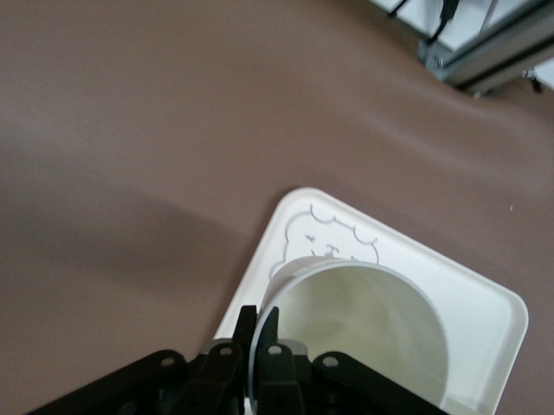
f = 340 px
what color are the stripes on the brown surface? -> the brown surface doesn't have stripes, it's plain.
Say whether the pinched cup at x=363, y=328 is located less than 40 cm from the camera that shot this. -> Yes.
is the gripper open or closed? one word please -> closed
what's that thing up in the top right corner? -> it looks like a silver metal bar, maybe part of a frame.
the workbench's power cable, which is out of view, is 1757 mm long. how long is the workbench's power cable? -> the power cable is 1757 mm long.
